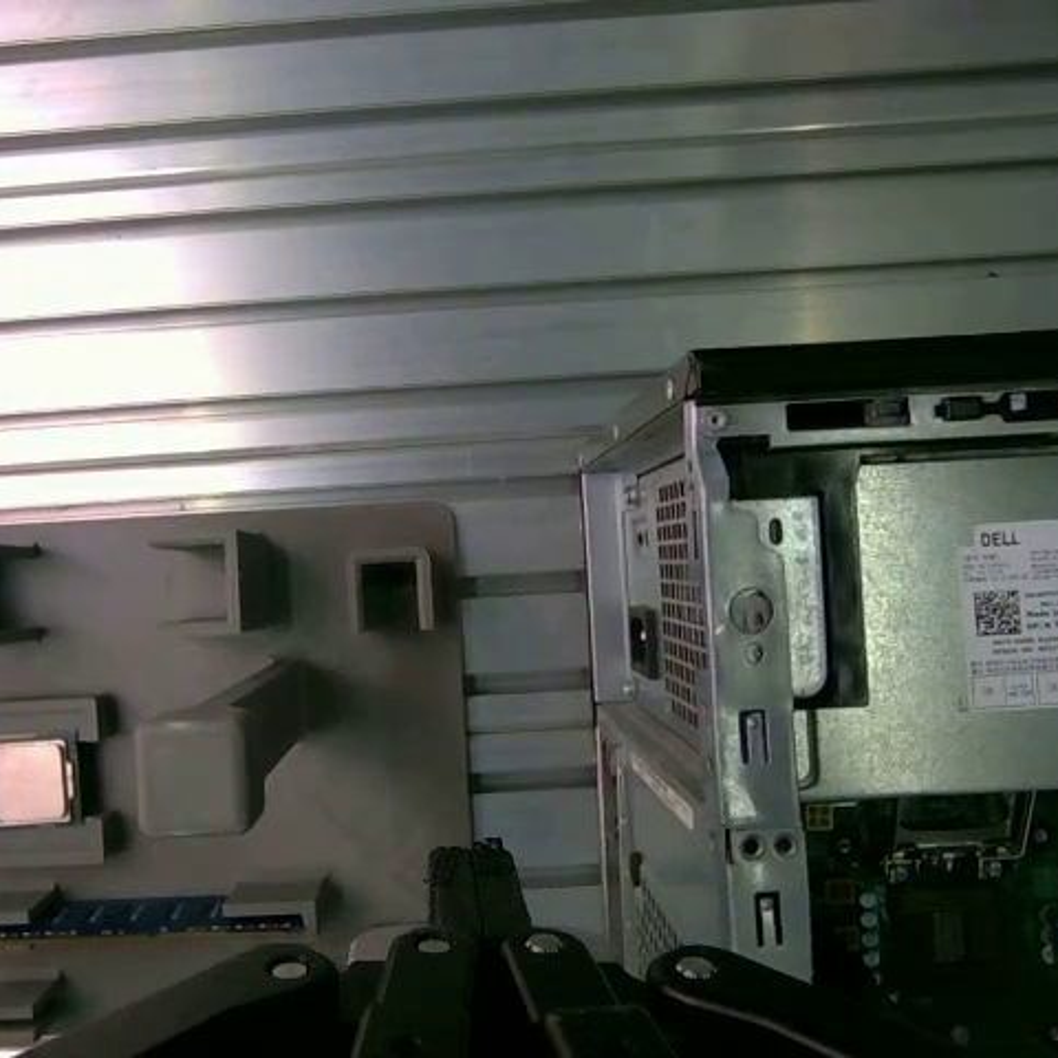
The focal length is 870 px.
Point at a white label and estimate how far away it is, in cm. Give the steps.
Pixel: (1041, 583)
Endpoints: (1043, 521), (1043, 706)
Apparent span = 706 - 521 = 185 px
Real span ≈ 4.2 cm
Depth = focal length * real span / apparent span = 870 * 4.2 / 185 = 19.8 cm
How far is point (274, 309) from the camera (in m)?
0.365
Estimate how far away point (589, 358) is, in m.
0.360
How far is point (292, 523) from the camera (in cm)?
35.7
